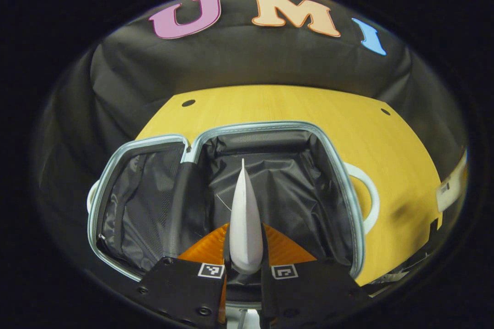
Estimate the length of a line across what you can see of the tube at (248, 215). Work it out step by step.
Real size ≈ 2.2 cm
Opposite edges: (230, 217), (259, 215)
Size in the image = sqrt((259 - 230)^2 + (217 - 215)^2) = 29 px
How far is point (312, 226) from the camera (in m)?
0.193
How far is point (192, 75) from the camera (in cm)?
44.0
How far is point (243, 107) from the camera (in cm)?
41.2
